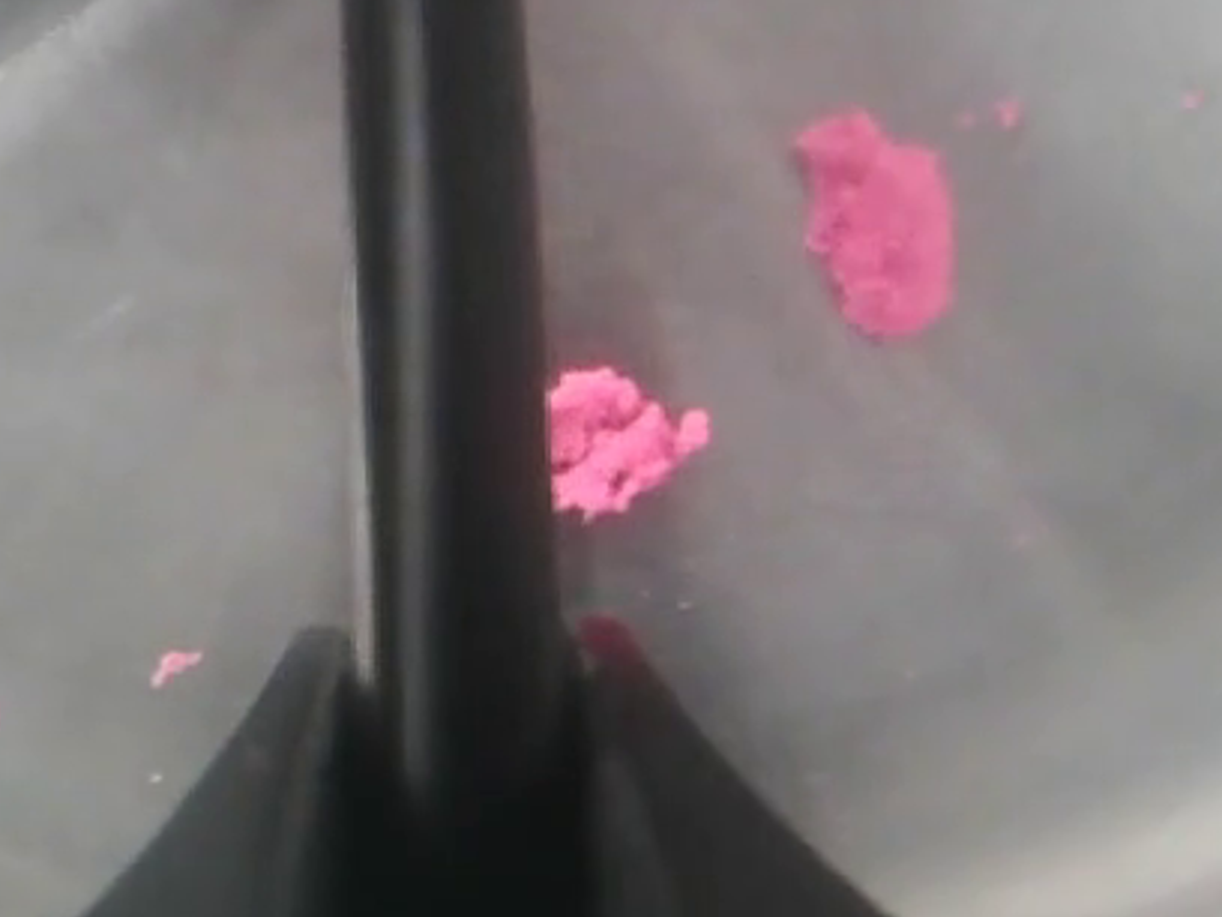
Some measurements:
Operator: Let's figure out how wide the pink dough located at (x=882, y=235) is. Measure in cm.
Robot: 1.4
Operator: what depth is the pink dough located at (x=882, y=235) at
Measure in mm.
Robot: 142
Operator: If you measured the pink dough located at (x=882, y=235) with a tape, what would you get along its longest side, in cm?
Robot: 2.2
